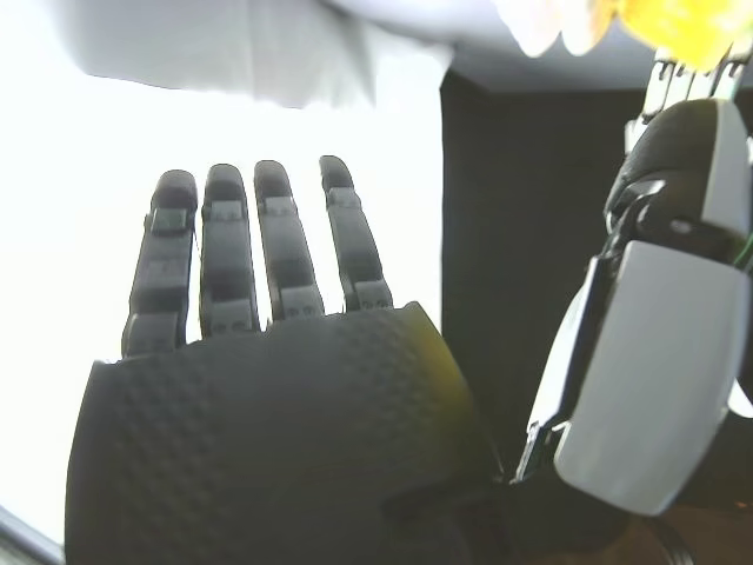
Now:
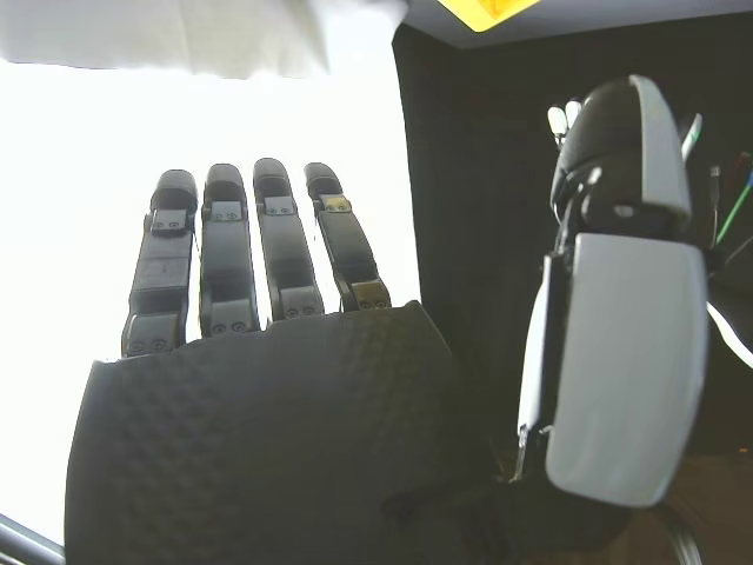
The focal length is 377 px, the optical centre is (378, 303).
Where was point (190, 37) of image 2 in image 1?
[256, 65]
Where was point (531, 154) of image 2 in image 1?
[557, 198]
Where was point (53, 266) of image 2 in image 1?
[105, 276]
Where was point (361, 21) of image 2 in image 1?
[412, 62]
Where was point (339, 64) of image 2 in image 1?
[387, 100]
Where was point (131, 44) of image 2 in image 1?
[202, 68]
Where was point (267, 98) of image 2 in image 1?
[319, 128]
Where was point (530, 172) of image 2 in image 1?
[554, 215]
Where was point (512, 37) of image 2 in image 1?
[548, 86]
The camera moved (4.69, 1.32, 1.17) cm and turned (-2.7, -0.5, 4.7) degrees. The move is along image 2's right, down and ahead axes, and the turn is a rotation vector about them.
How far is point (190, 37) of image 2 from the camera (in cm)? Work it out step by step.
Same point in image 1: (256, 65)
Lens distortion: too large to triangulate
Estimated depth: about 37.9 cm
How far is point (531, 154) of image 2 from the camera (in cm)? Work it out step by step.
Same point in image 1: (557, 198)
Lens distortion: small
Without the rotation = (557, 198) rotated by (2.7, 0.5, -4.7) degrees = (554, 163)
Shift in x = 554 - 531 = 23 px
Pixels from centre = 554 - 378 = 176 px
Depth = (focal length * move right - pixels from centre * move ahead) / shift = (377 * 4.69 - 176 * 1.17) / 23 = (1768.13 - 205.92) / 23 = 1562.21 / 23 = 67.9 cm
